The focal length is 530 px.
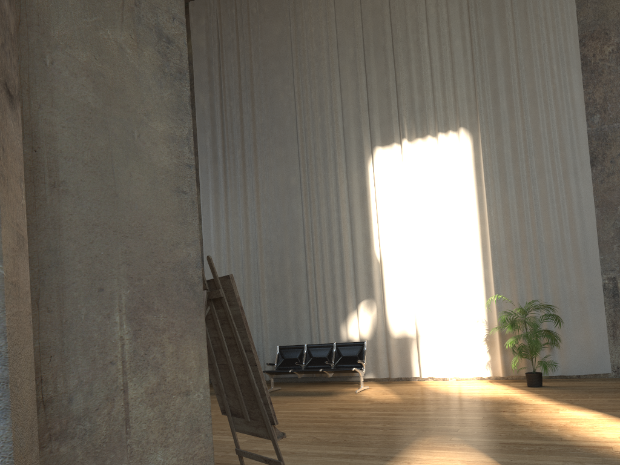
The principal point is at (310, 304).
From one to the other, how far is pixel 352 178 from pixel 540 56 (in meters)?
3.74

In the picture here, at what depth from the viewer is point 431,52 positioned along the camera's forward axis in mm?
9553

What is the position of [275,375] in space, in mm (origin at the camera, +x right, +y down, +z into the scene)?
(-654, 1327, 9993)

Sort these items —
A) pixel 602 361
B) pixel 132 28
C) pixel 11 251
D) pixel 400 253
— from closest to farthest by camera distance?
pixel 11 251 → pixel 132 28 → pixel 602 361 → pixel 400 253

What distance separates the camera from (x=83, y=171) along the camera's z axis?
2245 mm

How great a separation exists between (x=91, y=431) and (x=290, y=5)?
10.9 meters

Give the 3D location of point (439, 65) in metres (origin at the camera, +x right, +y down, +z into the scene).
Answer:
(2.33, -4.28, 9.53)

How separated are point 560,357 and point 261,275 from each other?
5.88 m

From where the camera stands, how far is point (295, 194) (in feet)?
35.6

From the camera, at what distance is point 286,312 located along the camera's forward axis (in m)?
10.9

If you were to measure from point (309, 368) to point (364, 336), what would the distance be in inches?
49.8

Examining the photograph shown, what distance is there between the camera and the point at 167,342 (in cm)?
261

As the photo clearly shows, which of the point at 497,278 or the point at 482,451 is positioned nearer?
the point at 482,451

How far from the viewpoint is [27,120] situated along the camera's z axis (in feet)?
6.66

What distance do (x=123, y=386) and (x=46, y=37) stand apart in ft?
4.81

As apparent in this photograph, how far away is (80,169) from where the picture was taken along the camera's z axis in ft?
7.33

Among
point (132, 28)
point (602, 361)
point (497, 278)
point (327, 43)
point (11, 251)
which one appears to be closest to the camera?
point (11, 251)

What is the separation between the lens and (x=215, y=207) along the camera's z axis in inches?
463

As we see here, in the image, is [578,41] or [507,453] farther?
[578,41]

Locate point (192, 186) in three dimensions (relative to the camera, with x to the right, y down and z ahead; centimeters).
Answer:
(-64, -64, 289)

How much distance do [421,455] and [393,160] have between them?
261 inches

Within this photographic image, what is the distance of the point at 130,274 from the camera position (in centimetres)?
244

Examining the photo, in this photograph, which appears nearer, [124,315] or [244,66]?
[124,315]
